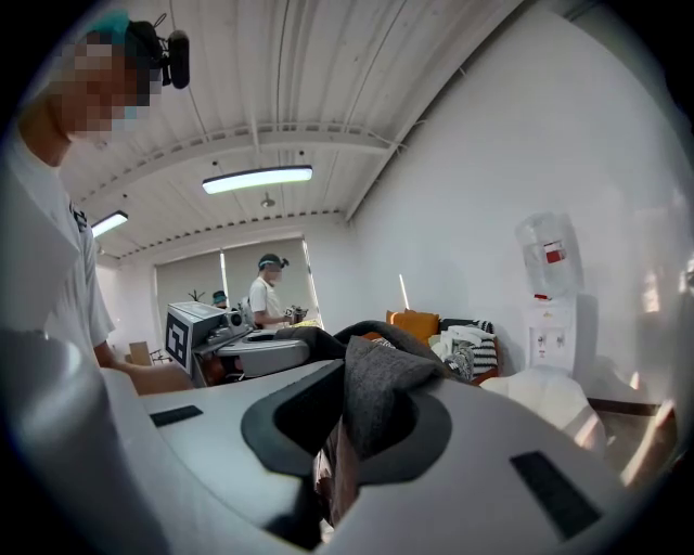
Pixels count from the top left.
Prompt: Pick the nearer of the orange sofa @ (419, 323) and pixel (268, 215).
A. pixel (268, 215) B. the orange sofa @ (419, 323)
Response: B.

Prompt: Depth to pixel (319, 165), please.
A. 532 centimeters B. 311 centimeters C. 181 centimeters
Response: C.

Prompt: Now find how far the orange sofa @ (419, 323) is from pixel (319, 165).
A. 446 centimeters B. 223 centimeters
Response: B.

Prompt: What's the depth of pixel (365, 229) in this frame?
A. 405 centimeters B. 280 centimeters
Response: B.

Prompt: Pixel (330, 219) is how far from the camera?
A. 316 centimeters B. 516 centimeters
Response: A.

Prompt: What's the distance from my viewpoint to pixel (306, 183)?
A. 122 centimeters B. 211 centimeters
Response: B.

